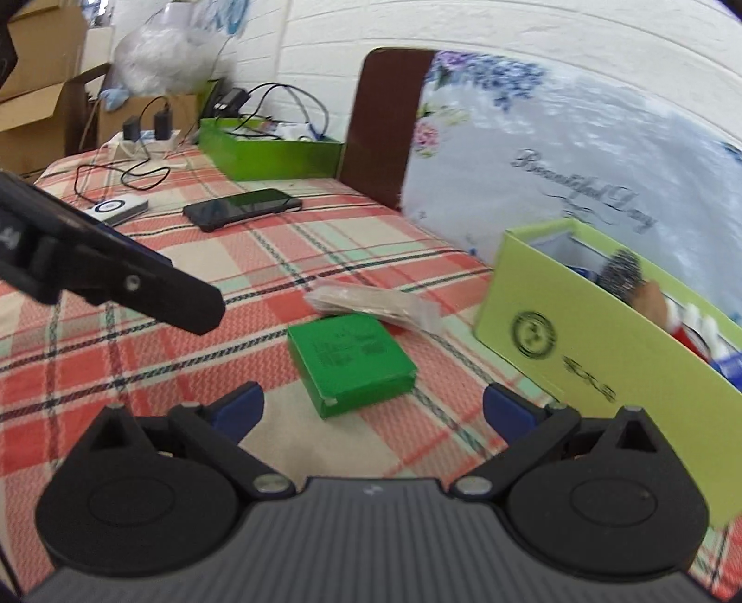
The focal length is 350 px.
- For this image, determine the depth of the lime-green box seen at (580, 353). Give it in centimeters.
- 19.5 centimeters
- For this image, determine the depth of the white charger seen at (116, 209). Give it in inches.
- 12.6 inches
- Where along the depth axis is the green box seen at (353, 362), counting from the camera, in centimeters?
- 19.5 centimeters
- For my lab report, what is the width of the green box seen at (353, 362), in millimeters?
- 62 millimeters
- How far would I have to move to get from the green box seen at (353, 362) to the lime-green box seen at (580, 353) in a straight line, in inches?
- 5.8 inches
